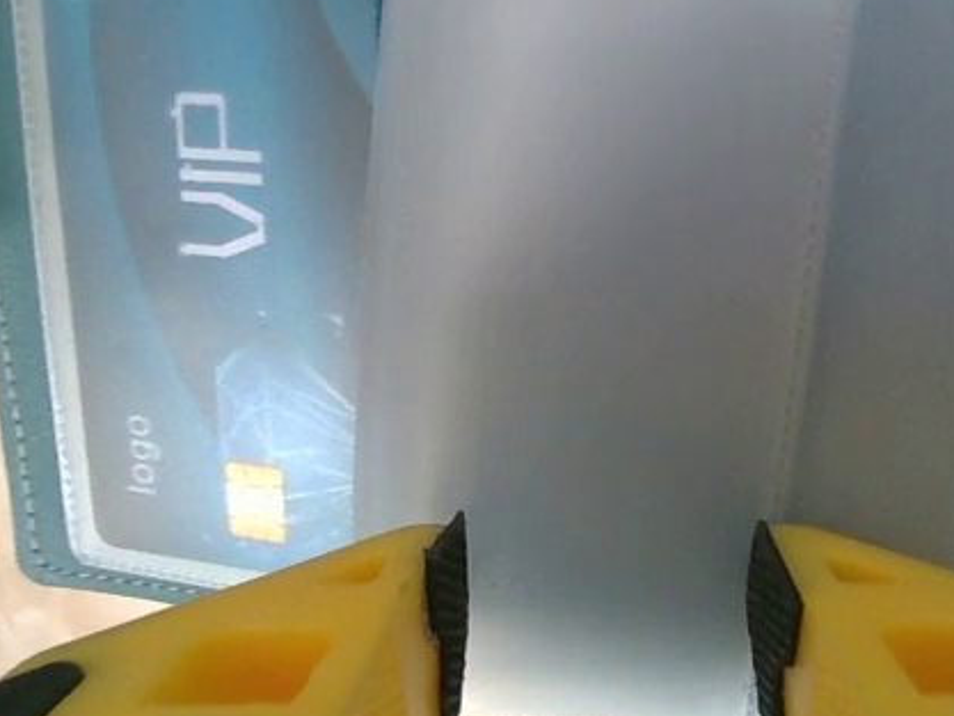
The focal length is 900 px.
**Question:** If a line-scan sensor read this frame column by column starting from the left edge, which would it capture first, the blue VIP card @ 197,8 or the wallet @ 833,156?
**Answer:** the blue VIP card

**Question:** Coming at the wallet @ 833,156 from the same side as the blue VIP card @ 197,8: is that the left or right in the camera image?
**Answer:** left

